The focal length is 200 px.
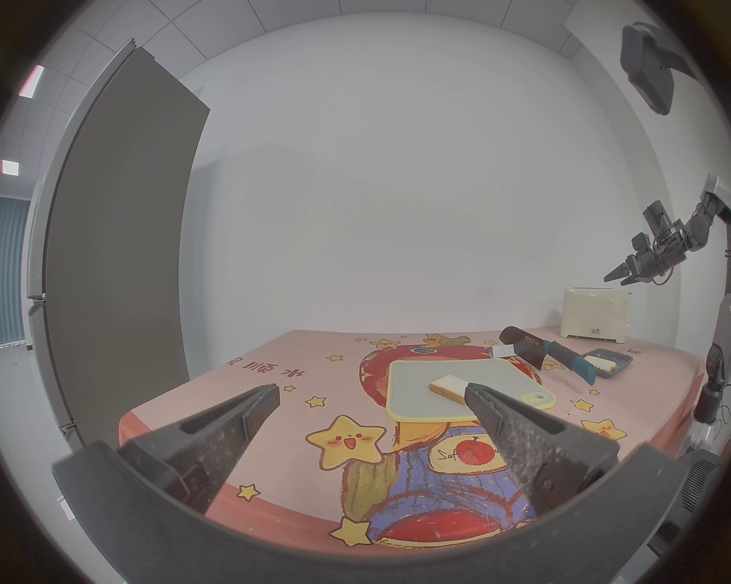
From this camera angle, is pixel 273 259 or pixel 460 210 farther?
pixel 273 259

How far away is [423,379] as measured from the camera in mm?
335

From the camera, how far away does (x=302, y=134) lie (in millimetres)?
687

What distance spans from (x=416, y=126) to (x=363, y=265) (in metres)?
0.615

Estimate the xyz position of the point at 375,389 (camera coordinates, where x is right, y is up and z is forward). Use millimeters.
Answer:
(17, -159, 310)

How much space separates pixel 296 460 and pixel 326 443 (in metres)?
0.039

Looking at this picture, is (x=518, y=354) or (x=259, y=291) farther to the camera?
(x=259, y=291)

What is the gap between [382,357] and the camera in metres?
0.454

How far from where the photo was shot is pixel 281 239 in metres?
0.710

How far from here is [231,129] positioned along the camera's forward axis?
2.339ft

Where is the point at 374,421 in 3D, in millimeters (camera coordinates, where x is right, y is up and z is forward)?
(12, -163, 226)

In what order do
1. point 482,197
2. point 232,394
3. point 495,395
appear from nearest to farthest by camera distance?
point 495,395 < point 232,394 < point 482,197

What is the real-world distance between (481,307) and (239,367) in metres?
0.748

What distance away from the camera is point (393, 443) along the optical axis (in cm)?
18.6

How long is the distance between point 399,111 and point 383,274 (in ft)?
2.288

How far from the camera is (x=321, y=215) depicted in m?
0.695

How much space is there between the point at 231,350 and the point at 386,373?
72.7 cm

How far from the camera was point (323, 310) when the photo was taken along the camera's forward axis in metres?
0.705

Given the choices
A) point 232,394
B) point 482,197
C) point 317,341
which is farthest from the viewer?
point 482,197

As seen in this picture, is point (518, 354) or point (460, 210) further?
point (460, 210)

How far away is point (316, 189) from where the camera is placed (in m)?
0.693

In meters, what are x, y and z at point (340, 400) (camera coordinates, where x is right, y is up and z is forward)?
(-0.037, -0.161, 0.277)

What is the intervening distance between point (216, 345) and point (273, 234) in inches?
21.86
